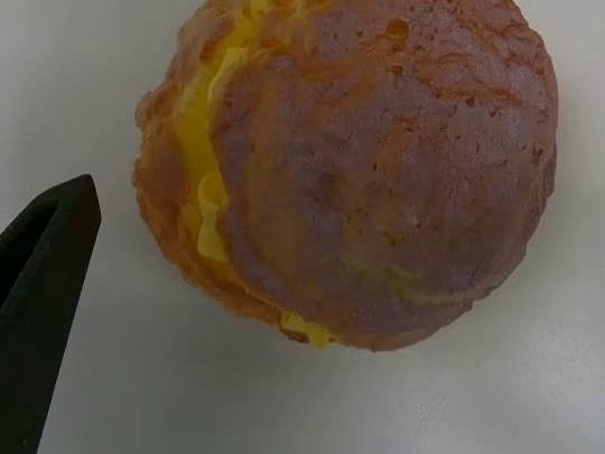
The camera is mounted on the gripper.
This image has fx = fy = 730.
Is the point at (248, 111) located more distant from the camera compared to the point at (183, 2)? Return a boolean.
False
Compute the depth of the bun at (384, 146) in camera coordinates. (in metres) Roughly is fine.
0.10 m
